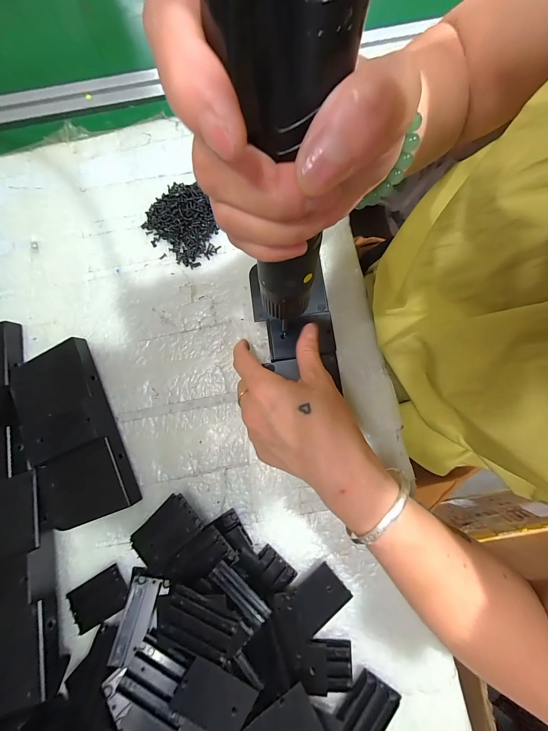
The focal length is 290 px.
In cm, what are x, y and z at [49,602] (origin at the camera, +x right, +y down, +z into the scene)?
(-18.6, 19.5, 25.5)

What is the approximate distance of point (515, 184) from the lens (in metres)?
0.147

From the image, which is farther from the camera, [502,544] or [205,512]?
[502,544]

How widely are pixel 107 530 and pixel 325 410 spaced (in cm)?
23.9

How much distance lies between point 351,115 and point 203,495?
289 millimetres

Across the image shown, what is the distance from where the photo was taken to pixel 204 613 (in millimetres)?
227

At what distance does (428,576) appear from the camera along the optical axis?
179 mm

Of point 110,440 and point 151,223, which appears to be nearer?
point 110,440

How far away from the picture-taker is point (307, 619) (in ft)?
0.825

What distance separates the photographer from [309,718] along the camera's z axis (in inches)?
9.25

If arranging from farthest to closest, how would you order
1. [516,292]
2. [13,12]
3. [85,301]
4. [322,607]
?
1. [13,12]
2. [85,301]
3. [322,607]
4. [516,292]

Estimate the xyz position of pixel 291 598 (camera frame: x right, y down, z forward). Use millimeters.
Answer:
(15, 195, 253)

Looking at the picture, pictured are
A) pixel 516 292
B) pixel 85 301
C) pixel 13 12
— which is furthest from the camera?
pixel 13 12

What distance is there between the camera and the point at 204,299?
0.990ft

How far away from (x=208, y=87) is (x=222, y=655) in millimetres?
317

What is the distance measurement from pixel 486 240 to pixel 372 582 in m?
0.283

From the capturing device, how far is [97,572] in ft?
0.894

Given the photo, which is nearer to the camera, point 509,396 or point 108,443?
point 509,396

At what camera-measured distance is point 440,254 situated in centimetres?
21.9

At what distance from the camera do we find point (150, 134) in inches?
12.83

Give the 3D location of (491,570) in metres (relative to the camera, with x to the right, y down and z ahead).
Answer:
(0.144, 0.135, 0.194)

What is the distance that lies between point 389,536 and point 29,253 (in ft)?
1.404

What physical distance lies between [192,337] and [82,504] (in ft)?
0.576
